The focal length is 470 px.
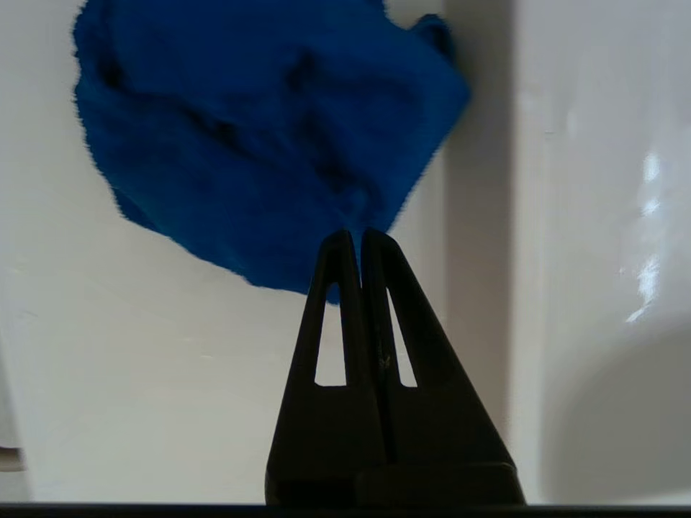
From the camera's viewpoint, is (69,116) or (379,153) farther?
(69,116)

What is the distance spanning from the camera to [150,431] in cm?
24.0

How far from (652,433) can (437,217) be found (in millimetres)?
195

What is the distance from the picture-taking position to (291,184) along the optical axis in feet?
0.520

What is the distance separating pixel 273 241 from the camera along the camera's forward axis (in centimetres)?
16.4

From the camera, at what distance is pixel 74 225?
0.703 feet

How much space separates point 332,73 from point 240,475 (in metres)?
0.215

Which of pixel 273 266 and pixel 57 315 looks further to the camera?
pixel 57 315

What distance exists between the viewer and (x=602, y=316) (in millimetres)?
274

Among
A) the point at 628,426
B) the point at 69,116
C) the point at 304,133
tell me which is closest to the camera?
the point at 304,133

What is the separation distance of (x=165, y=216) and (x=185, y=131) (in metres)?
0.033

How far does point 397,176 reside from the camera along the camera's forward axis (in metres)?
0.172

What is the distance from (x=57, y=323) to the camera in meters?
0.221

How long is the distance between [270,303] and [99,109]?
0.398 ft

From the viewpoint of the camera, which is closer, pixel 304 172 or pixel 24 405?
pixel 304 172

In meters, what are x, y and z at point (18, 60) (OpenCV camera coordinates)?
(-0.145, -0.088, 0.197)

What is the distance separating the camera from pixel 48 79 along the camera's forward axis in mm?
201

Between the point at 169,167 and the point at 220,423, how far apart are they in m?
0.150

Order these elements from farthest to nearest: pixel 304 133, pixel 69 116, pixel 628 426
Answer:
pixel 628 426 → pixel 69 116 → pixel 304 133

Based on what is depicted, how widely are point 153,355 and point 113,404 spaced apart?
1.37 inches

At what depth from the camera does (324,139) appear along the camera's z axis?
6.25 inches

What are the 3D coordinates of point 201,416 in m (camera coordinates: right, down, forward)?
(-0.077, 0.084, 0.244)

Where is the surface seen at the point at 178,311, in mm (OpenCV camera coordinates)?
(-85, 26, 231)
